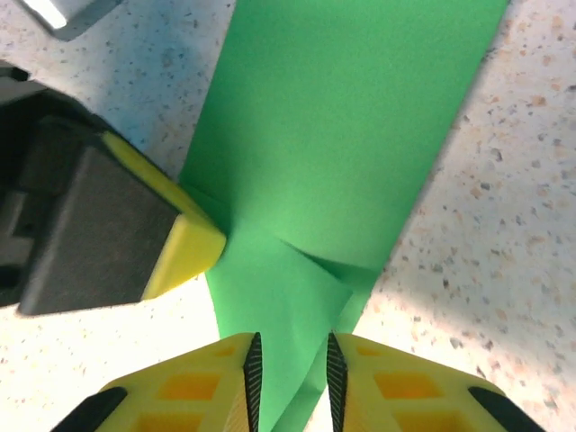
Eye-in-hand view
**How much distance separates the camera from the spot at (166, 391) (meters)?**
0.066

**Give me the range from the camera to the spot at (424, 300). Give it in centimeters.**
12.5

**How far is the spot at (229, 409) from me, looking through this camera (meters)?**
0.057

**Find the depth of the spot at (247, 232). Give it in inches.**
5.9

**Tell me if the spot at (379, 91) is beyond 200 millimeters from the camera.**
no

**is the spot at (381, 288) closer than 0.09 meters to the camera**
no

